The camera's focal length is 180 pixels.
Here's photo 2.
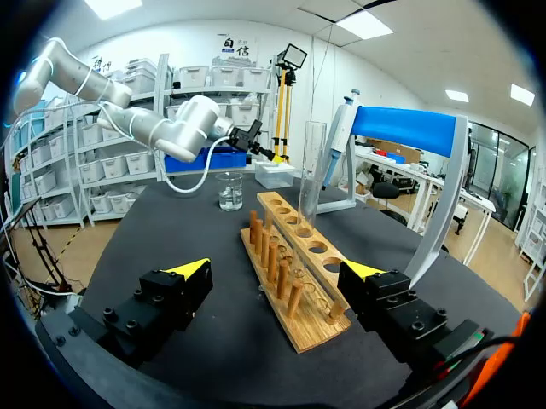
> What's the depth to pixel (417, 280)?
Roughly 0.7 feet
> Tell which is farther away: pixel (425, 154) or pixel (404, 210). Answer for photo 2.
Pixel (425, 154)
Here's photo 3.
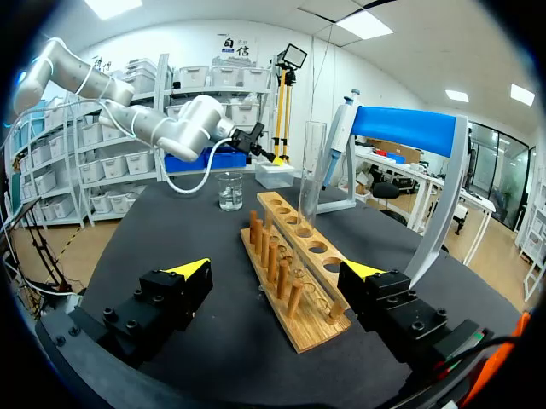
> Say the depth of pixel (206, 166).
Roughly 5.5 feet
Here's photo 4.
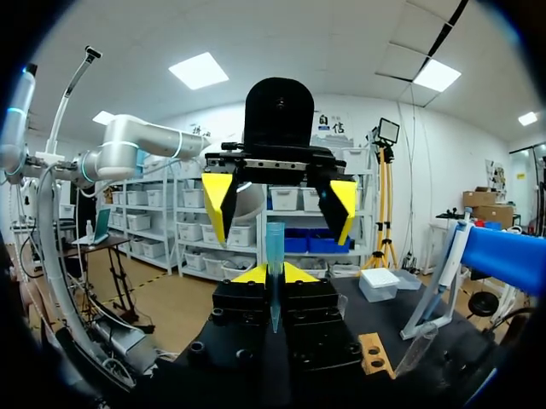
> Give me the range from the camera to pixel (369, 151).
Roughly 5.5 feet
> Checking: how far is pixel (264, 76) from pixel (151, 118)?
Roughly 7.9 feet
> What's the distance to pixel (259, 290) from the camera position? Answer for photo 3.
Roughly 0.7 feet
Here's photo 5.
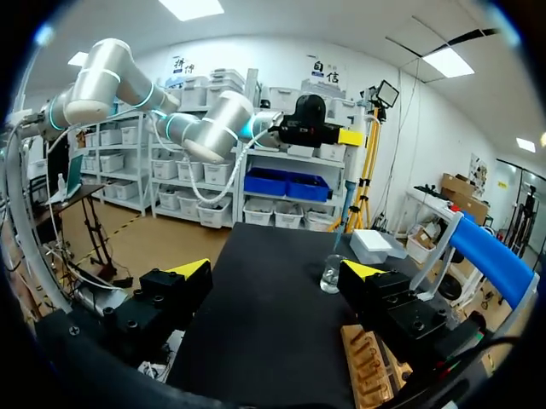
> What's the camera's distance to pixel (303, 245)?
Roughly 2.0 feet
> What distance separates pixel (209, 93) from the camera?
Roughly 5.0 feet
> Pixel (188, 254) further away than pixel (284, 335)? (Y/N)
Y
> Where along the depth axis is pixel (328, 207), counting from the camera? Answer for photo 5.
Roughly 7.6 feet
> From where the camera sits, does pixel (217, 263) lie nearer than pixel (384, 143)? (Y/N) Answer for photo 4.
N
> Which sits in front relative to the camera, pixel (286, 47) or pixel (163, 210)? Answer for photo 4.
Pixel (286, 47)
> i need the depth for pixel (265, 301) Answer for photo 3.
Roughly 0.7 feet
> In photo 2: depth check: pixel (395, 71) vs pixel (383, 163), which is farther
Pixel (395, 71)
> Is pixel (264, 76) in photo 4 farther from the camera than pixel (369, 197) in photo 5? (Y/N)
N
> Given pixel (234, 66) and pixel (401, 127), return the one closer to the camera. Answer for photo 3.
Pixel (401, 127)
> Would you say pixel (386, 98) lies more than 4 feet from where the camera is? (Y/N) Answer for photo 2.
Y
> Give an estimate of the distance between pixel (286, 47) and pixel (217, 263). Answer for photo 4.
Roughly 8.3 feet
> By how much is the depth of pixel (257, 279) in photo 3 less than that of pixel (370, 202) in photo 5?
7.0 feet
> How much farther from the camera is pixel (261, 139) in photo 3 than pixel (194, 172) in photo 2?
1.9 feet
